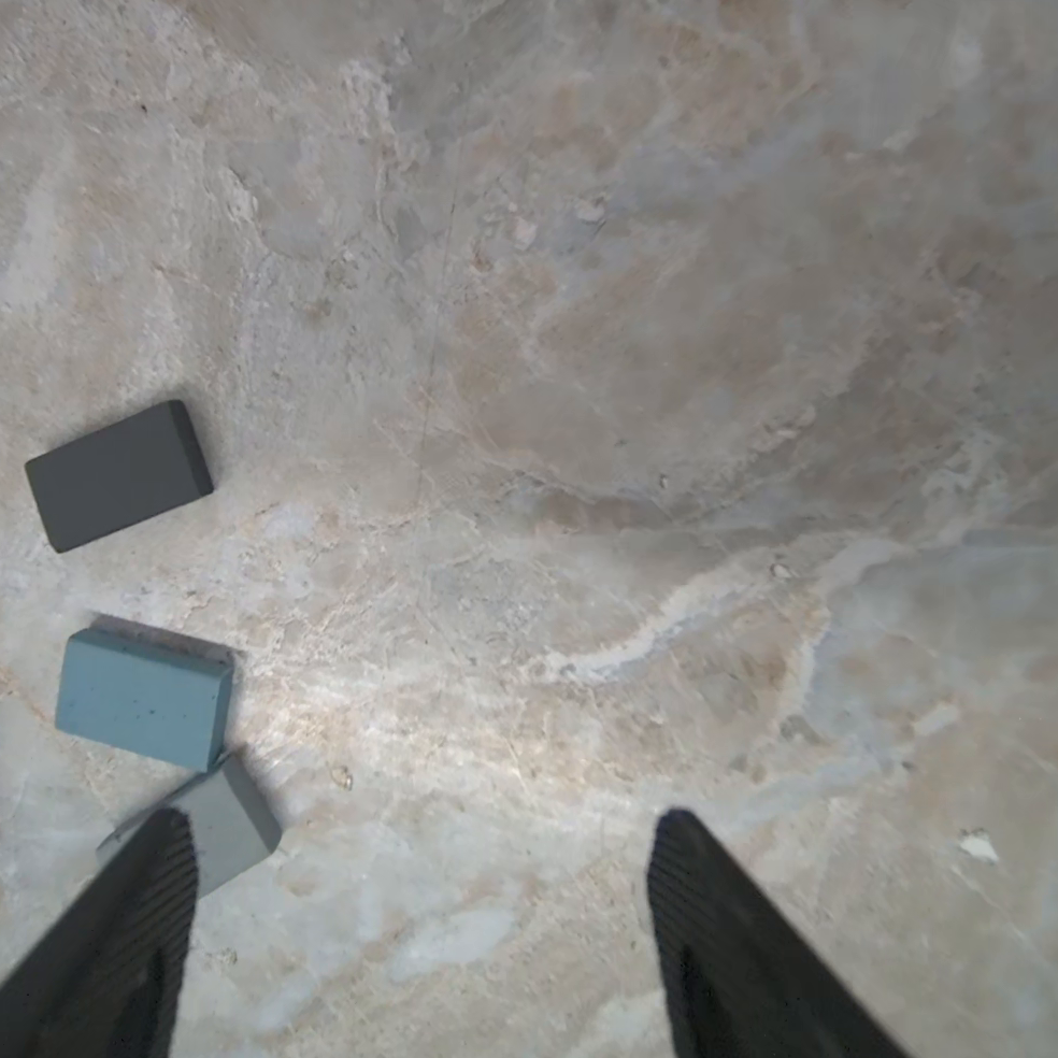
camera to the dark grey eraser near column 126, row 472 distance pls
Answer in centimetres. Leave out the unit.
18.7
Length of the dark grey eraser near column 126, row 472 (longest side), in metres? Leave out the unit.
0.046
